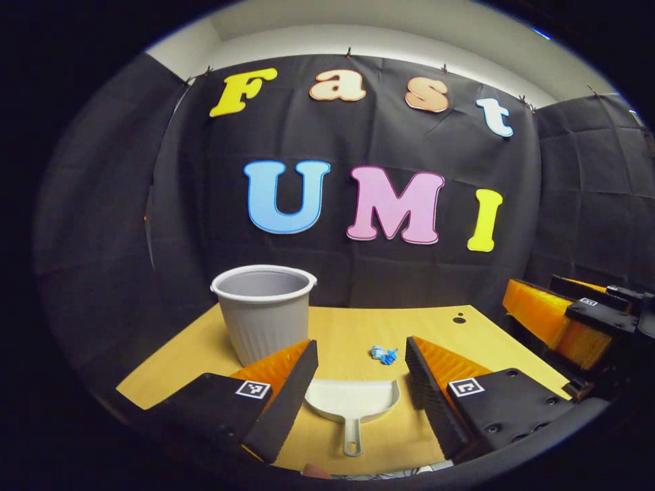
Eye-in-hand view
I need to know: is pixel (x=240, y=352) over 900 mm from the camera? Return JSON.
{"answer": false}
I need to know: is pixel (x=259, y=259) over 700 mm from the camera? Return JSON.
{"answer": true}
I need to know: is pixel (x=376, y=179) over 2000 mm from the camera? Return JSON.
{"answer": false}
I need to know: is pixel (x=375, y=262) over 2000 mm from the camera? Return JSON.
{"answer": false}
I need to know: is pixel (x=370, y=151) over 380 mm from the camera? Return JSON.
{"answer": true}
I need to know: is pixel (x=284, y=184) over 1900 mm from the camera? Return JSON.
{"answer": false}
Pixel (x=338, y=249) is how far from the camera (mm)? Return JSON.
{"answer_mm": 825}
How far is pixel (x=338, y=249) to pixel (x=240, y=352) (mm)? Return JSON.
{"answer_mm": 541}
